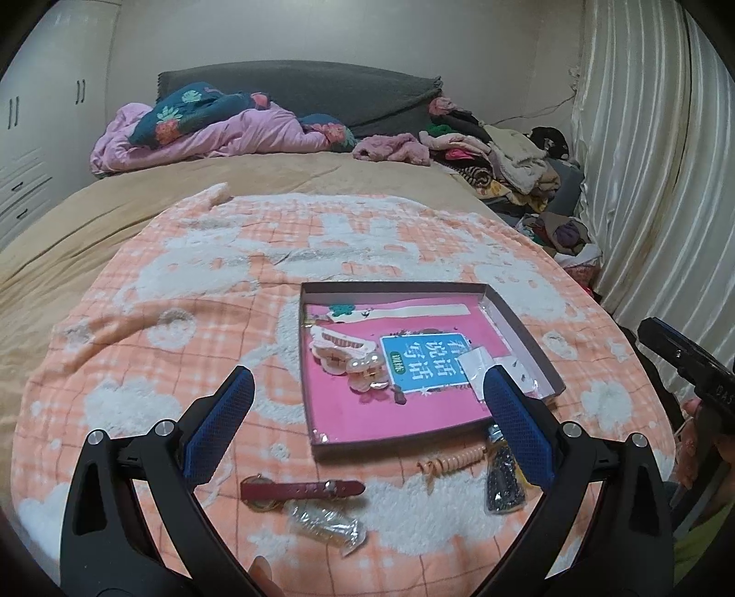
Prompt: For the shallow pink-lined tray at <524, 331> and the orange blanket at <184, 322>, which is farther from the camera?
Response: shallow pink-lined tray

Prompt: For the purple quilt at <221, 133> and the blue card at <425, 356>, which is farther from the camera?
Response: purple quilt

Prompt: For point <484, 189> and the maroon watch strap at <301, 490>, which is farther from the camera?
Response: point <484, 189>

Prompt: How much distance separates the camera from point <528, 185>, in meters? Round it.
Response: 1.46

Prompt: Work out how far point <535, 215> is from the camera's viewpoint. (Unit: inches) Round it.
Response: 60

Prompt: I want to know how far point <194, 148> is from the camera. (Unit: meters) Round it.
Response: 1.07

